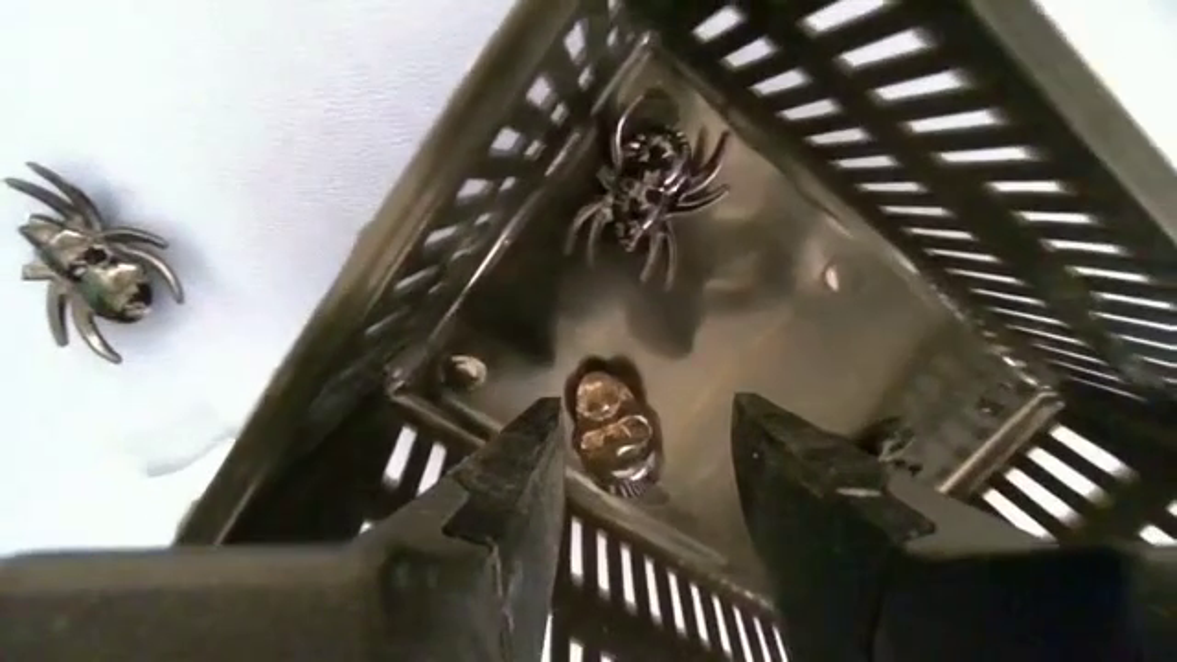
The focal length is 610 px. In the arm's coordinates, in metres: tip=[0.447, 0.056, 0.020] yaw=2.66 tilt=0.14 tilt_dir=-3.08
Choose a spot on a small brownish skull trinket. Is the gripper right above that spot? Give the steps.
Small brownish skull trinket: pixel (611, 433)
Spot straight below the gripper: (624, 396)
Offset right in the picture ≈ -0.003 m
Offset up in the picture ≈ -0.008 m
Picture right, in the arm's axes = (cos(yaw), sin(yaw)) = (cos(2.66), sin(2.66)) = (-0.886, 0.463)
Picture up, in the arm's axes = (-sin(yaw), cos(yaw)) = (-0.463, -0.886)
Move = offset right × picture right + offset up × picture up = -0.003 × (-0.886, 0.463) + (-0.008) × (-0.463, -0.886) = (0.006, 0.006) m
Goal = tip + move = (0.447, 0.056) + (0.006, 0.006) = (0.453, 0.062) m
Length of the move = √(0.006² + 0.006²) = 0.008 m
Lined up (within 0.02 m)? 0.008 < 0.02, so yes
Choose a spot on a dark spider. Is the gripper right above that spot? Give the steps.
Dark spider: pixel (648, 177)
Spot straight below the gripper: (624, 396)
Offset right in the picture ≈ 0.003 m
Offset up in the picture ≈ 0.044 m
Picture right, in the arm's axes = (cos(yaw), sin(yaw)) = (cos(2.66), sin(2.66)) = (-0.886, 0.463)
Picture up, in the arm's axes = (-sin(yaw), cos(yaw)) = (-0.463, -0.886)
Move = offset right × picture right + offset up × picture up = 0.003 × (-0.886, 0.463) + 0.044 × (-0.463, -0.886) = (-0.023, -0.038) m
Goal = tip + move = (0.447, 0.056) + (-0.023, -0.038) = (0.424, 0.018) m
Length of the move = √((-0.023)² + (-0.038)²) = 0.044 m
Lined up (within 0.02 m)? 0.044 ≥ 0.02, so no
